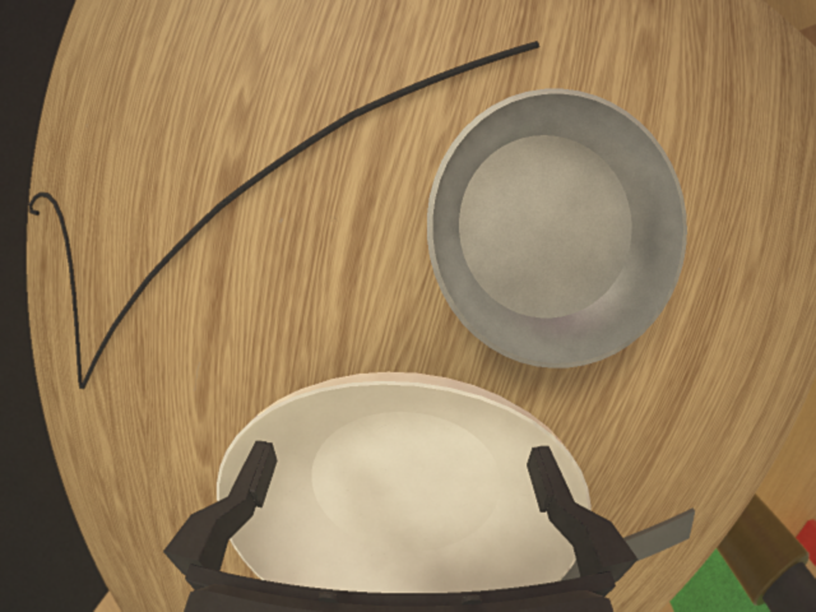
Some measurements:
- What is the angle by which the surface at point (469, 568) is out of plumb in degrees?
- 53°
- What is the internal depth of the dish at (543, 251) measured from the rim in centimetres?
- 2.6 cm
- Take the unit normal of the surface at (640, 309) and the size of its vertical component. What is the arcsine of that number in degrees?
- 15°
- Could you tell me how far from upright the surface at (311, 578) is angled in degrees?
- 33°
